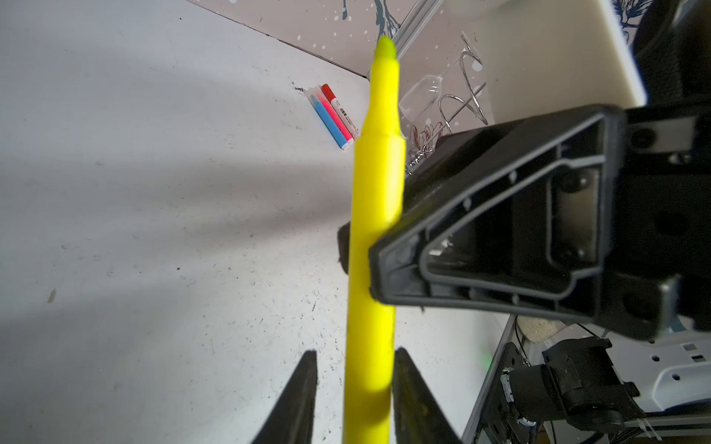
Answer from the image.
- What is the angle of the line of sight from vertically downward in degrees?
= 52
